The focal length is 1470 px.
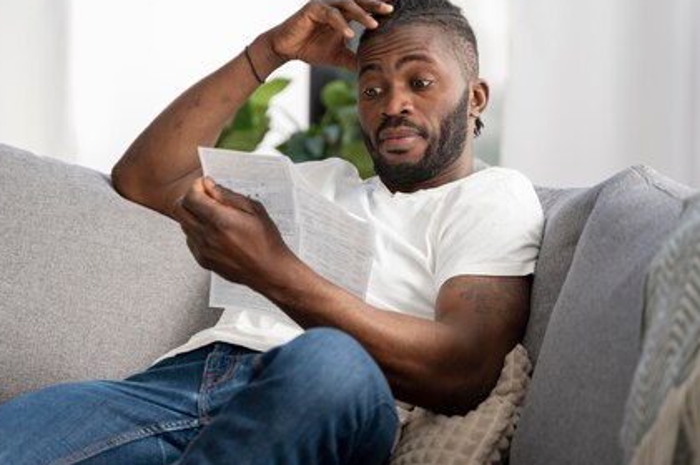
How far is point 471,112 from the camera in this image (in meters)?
2.30

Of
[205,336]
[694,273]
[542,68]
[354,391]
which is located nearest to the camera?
[694,273]

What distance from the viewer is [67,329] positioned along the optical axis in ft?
7.57

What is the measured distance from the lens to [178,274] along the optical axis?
241 cm

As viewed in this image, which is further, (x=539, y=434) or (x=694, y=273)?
(x=539, y=434)

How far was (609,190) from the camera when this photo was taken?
1.93 m

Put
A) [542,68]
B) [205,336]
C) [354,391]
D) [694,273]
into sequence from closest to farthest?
[694,273]
[354,391]
[205,336]
[542,68]

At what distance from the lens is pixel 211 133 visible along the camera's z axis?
7.97 ft

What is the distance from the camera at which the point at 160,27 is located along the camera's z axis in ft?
13.0

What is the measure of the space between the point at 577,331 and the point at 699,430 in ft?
1.58

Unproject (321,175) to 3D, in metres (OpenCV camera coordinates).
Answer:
(-0.05, -0.09, 2.34)

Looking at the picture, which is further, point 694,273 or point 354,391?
point 354,391

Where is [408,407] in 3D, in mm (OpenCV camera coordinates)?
(78, 235, 1972)

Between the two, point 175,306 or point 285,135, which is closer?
point 175,306

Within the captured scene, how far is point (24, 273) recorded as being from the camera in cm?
233

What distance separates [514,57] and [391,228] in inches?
73.7

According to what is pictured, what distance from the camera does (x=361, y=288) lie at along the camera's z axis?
1.96 meters

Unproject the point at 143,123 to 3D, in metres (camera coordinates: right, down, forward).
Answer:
(-0.55, -0.29, 3.88)

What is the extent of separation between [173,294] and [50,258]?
21 centimetres

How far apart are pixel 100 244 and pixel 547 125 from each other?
1868 millimetres

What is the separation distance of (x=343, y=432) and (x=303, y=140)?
2298mm

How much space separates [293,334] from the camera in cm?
207

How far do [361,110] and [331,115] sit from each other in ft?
5.54
